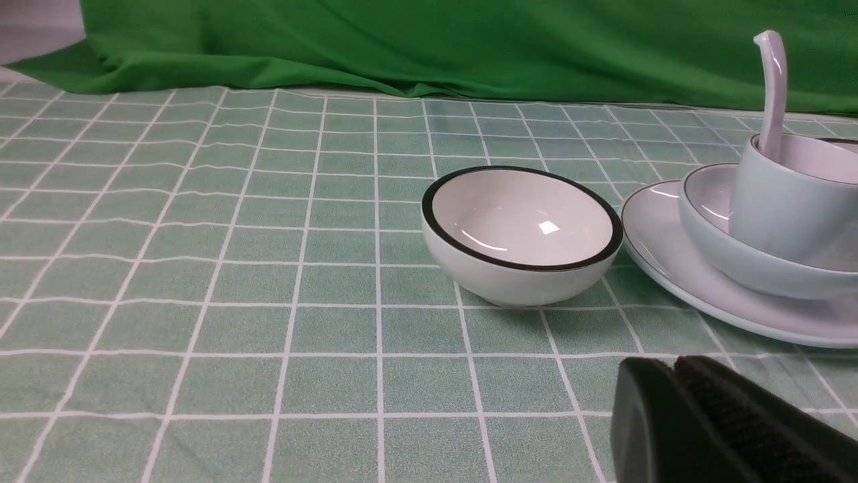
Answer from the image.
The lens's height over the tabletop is twenty-three centimetres.
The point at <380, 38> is five centimetres above the tabletop.
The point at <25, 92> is zero centimetres above the tabletop.
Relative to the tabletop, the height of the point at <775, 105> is eleven centimetres.
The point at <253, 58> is three centimetres above the tabletop.
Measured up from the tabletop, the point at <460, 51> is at four centimetres.
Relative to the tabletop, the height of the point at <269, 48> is three centimetres.
